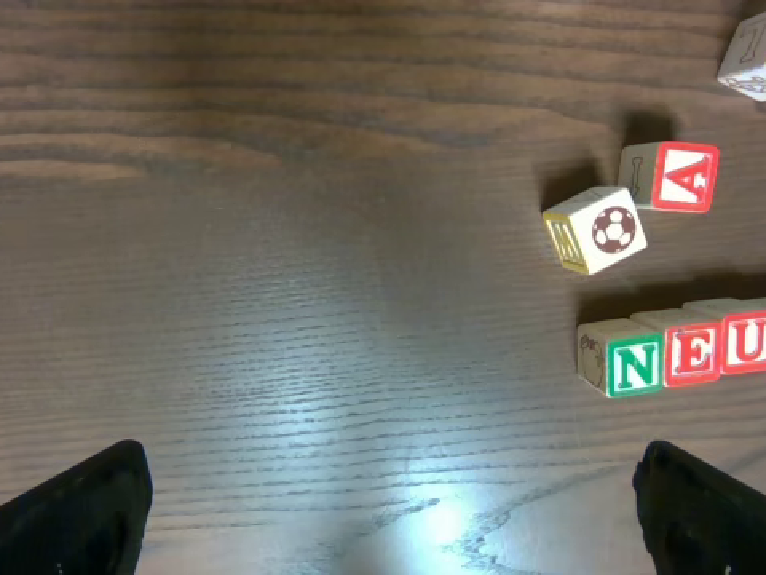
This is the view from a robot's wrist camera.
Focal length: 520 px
How far is the pale wooden cube at pixel [666, 168] from where the picture was taken? Answer in a sentence.
From where the picture was taken, the pale wooden cube at pixel [666, 168] is about 23.0 cm away.
How far left or right should I steer the arm to line up with the red-lettered cube at pixel [747, 350]? Answer in a sentence.
The horizontal offset in the image from the tool tip to the red-lettered cube at pixel [747, 350] is 17.5 cm to the right.
What lateral and vertical jog brings the TCP onto the line toward the pale wooden cube at pixel [666, 168]? Answer in a sentence.
The horizontal and vertical correction to target the pale wooden cube at pixel [666, 168] is 12.5 cm to the right and 1.9 cm up.
Suppose you drive the end effector forward by 30 cm. Would you still come up short of the red-lettered cube at pixel [747, 350]? (yes/no)
No.
